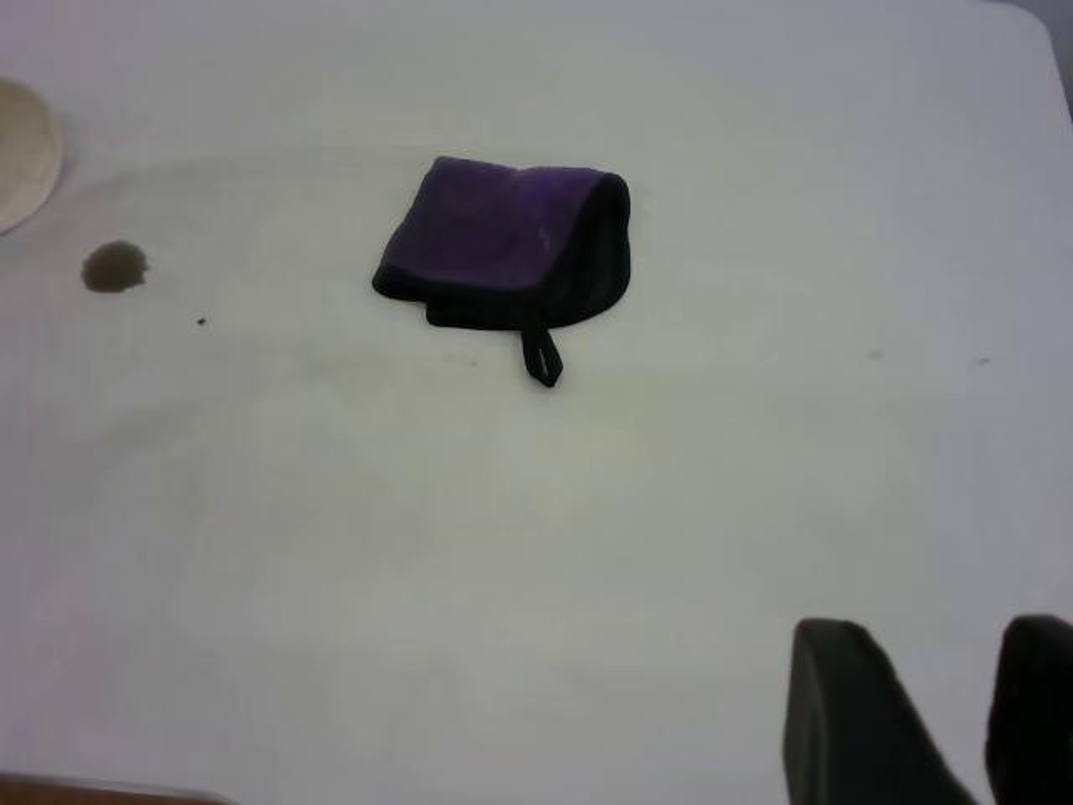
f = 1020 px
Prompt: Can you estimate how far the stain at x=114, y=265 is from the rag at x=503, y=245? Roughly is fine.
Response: 0.22 metres

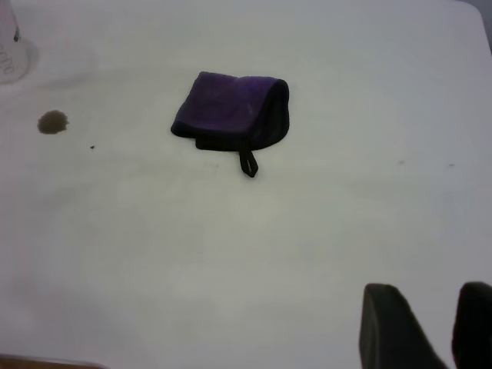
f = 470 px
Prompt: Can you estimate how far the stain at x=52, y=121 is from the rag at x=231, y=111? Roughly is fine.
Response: 0.22 metres

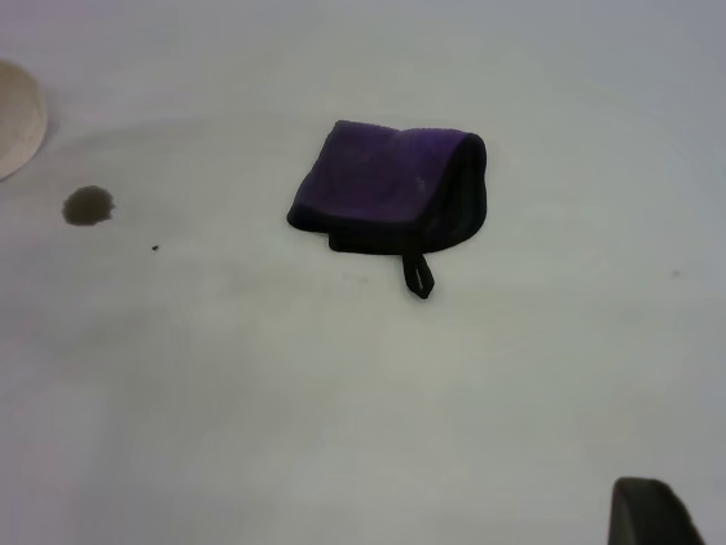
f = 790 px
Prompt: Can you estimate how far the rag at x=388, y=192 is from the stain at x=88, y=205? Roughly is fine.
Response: 0.22 metres

